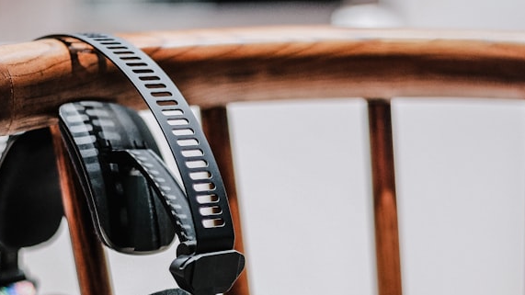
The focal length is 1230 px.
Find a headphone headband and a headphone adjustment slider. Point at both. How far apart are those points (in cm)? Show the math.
Headphone headband: at (193, 165), depth ~ 49.3 cm
Headphone adjustment slider: at (207, 272), depth ~ 47.9 cm
Gap across the image ~ 4.4 cm
Depth gap = 49.3 - 47.9 = 1.4 cm
Distance = sqrt(gap across the image**2 + depth gap**2) = sqrt(4.4**2 + 1.4**2) = 4.6 cm
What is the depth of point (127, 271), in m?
0.611
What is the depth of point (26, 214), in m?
0.592
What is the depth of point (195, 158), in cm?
49.5
